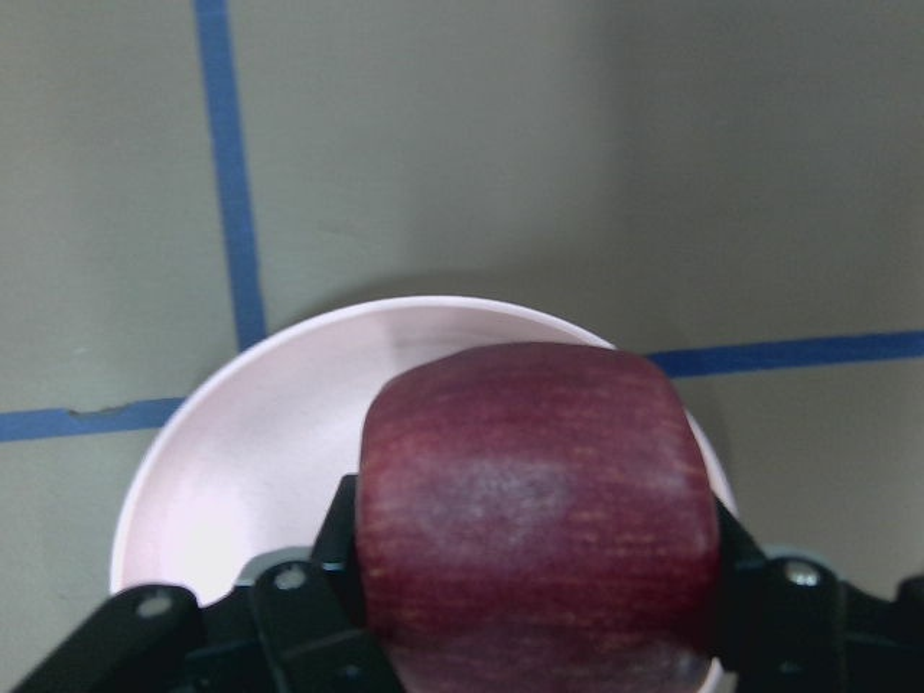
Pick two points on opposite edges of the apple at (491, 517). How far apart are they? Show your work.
Actual size ≈ 6.5 cm
Opposite edges: (357, 517), (715, 517)
Size in the image = 715 − 357 = 358 px
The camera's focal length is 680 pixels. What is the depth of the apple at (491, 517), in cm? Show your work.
Distance = focal length × actual size / size in the image = 680 × 6.5 / 358 = 12.3 cm
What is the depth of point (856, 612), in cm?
10.3
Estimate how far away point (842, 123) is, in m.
0.219
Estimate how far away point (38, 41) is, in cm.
20.1
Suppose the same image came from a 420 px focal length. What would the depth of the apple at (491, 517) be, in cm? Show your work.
Distance = focal length × actual size / size in the image = 420 × 6.5 / 358 = 7.6 cm
